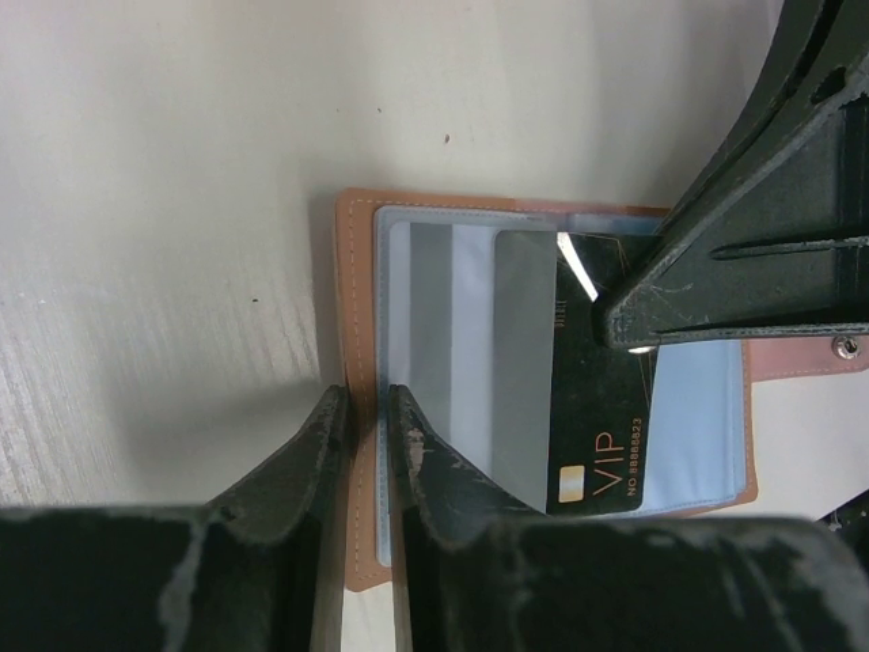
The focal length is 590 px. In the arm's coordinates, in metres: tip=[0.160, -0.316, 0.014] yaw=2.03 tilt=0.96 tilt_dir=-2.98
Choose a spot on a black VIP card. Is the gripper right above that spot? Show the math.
Black VIP card: pixel (606, 435)
Going straight down, the gripper lands at: (366, 400)
Error right in the picture: about 0.075 m
Error up in the picture: about -0.013 m
Picture right, in the arm's axes = (cos(yaw), sin(yaw)) = (cos(2.03), sin(2.03)) = (-0.443, 0.896)
Picture up, in the arm's axes = (-sin(yaw), cos(yaw)) = (-0.896, -0.443)
Move = error right * picture right + error up * picture up = 0.075 * (-0.443, 0.896) + (-0.013) * (-0.896, -0.443) = (-0.022, 0.073) m
Goal = tip + move = (0.160, -0.316) + (-0.022, 0.073) = (0.138, -0.243) m
Distance to move = sqrt((-0.022)^2 + 0.073^2) = 0.076 m
Lined up (within 0.02 m)? 0.076 >= 0.02, so no
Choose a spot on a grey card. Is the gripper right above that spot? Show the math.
Grey card: pixel (524, 367)
Going straight down, the gripper lands at: (366, 400)
Error right in the picture: about 0.046 m
Error up in the picture: about 0.007 m
Picture right, in the arm's axes = (cos(yaw), sin(yaw)) = (cos(2.03), sin(2.03)) = (-0.443, 0.896)
Picture up, in the arm's axes = (-sin(yaw), cos(yaw)) = (-0.896, -0.443)
Move = error right * picture right + error up * picture up = 0.046 * (-0.443, 0.896) + 0.007 * (-0.896, -0.443) = (-0.027, 0.038) m
Goal = tip + move = (0.160, -0.316) + (-0.027, 0.038) = (0.133, -0.278) m
Distance to move = sqrt((-0.027)^2 + 0.038^2) = 0.047 m
Lined up (within 0.02 m)? 0.047 >= 0.02, so no
